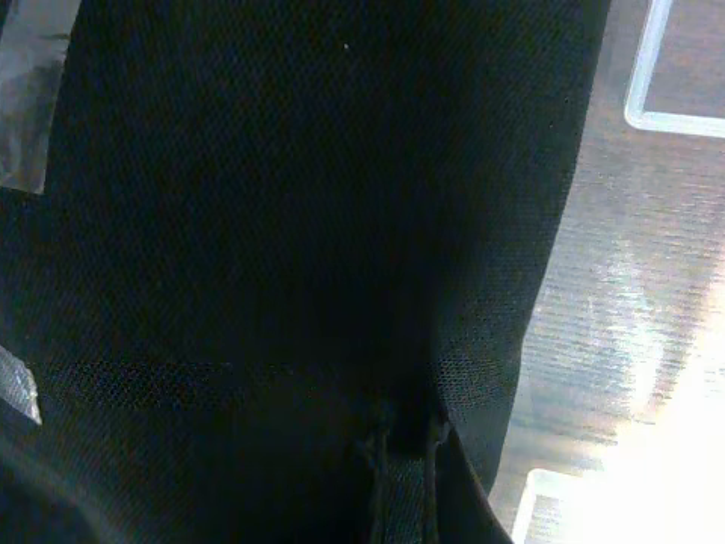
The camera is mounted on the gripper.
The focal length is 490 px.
Is the distance from the camera to point x=234, y=135 smaller than the distance from the camera to point x=698, y=469? yes
How much distance separates the camera from point x=666, y=355, in centimetres? Reply in plain English. Its depth is about 12.3 cm.
Guess how far point x=231, y=135 is from the lens. I need it in centimetres. Reply in plain English. Somewhere near 7.9 cm.
How far from point x=505, y=497 is point x=177, y=479, in centimetres? Reply in plain English. About 10.6 cm.
What's the depth to point x=536, y=176, in centimetres? Reply in plain English. Around 9.0 cm.
Distance of point x=177, y=479 from the lens, in centimetres? Reply in plain English. Point x=177, y=479 sits about 9.7 cm away.
